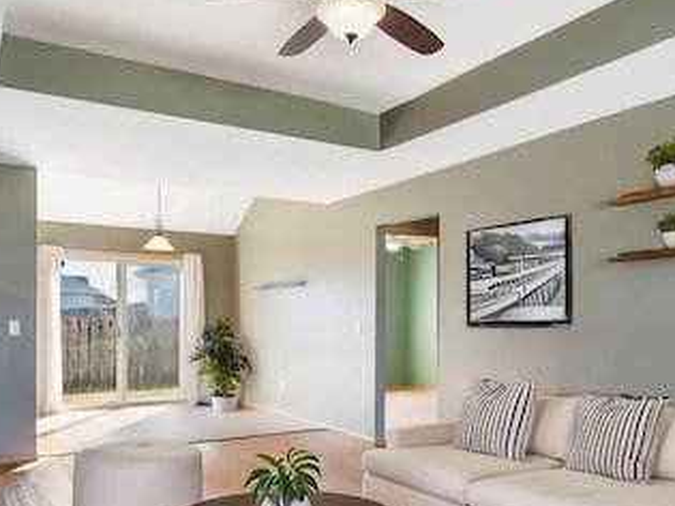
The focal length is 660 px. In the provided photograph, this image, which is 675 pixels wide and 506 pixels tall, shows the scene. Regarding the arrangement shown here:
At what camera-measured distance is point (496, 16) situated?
3.43m

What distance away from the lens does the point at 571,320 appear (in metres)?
4.24

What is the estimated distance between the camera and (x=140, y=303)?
917 cm

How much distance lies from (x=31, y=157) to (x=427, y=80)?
120 inches

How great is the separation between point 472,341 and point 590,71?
2.31m

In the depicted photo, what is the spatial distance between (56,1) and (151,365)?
6604 millimetres

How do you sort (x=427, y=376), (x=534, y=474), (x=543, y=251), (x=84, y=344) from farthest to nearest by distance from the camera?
(x=427, y=376) → (x=84, y=344) → (x=543, y=251) → (x=534, y=474)

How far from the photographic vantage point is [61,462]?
523 centimetres

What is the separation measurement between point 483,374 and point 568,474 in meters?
1.76

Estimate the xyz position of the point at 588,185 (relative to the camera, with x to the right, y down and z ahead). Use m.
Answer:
(1.58, -0.41, 4.20)

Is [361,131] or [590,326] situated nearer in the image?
[590,326]

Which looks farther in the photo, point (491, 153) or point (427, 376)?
point (427, 376)

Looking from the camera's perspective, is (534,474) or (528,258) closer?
(534,474)

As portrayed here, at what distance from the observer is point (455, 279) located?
5250 millimetres

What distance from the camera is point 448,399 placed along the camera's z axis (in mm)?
5259

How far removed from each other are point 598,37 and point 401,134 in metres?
1.64

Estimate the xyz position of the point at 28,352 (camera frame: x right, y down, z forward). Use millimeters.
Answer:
(-2539, 835, 5368)

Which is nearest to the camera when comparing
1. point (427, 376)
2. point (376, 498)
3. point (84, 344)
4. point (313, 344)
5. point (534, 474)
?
point (534, 474)

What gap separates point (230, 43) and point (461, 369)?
2.93m

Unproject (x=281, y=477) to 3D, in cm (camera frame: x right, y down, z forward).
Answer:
(-23, 91, 258)

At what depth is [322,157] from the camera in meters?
5.09

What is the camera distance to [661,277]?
3749mm

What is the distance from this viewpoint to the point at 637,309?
12.6ft
